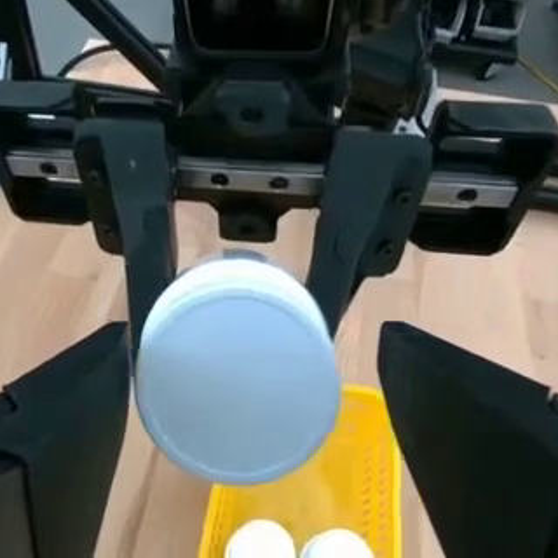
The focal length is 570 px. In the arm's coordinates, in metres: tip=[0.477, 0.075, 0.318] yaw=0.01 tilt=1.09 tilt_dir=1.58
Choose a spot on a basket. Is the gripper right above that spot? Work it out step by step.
Basket: pixel (370, 452)
Spot straight below the gripper: (251, 343)
Gap right in the image ≈ 0.114 m
Gap up in the image ≈ 0.101 m (as if seen from straight overhead; perspective puts the point's pixel below the landing spot)
Image right, in the arm's axes = (cos(yaw), sin(yaw)) = (cos(0.01), sin(0.01)) = (1.000, 0.010)
Image up, in the arm's axes = (-sin(yaw), cos(yaw)) = (-0.010, 1.000)
Move = gap right × image right + gap up × image up = 0.114 × (1.000, 0.010) + 0.101 × (-0.010, 1.000) = (0.113, 0.102) m
Target = tip + move = (0.477, 0.075) + (0.113, 0.102) = (0.590, 0.177) m
Length of the move = √(0.113² + 0.102²) = 0.152 m
Lined up (within 0.02 m)? 0.152 ≥ 0.02, so no
